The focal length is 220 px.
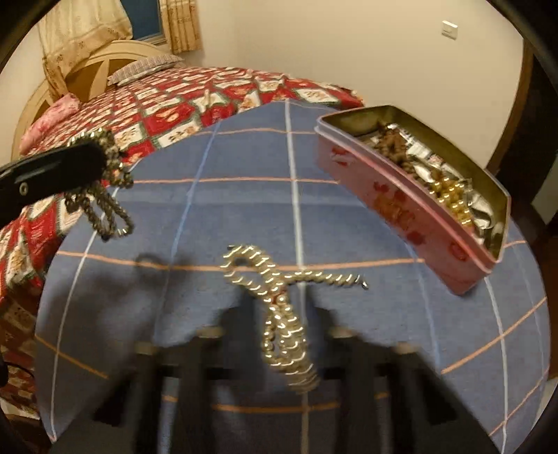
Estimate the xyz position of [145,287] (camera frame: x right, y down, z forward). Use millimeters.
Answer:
(-89, 35, 129)

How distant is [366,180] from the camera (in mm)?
161

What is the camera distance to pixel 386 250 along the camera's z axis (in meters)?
0.15

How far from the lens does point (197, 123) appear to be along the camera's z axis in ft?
0.93

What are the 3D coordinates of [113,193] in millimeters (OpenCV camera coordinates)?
(-169, -48, 178)

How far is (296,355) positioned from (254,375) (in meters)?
0.03

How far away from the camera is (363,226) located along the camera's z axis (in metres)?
0.16

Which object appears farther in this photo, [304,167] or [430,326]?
[304,167]

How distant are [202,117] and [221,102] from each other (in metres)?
0.06

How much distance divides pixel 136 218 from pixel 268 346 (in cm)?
15.2

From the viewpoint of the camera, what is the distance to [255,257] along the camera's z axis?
14.0cm

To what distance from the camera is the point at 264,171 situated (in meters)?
0.20

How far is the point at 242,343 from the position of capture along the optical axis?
111 mm

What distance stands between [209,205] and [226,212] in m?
0.02

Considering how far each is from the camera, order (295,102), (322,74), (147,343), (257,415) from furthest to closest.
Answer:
(322,74), (295,102), (147,343), (257,415)

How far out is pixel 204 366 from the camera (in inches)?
2.39

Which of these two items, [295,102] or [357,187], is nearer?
[357,187]

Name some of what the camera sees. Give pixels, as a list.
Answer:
- gold coil chain (279, 314)
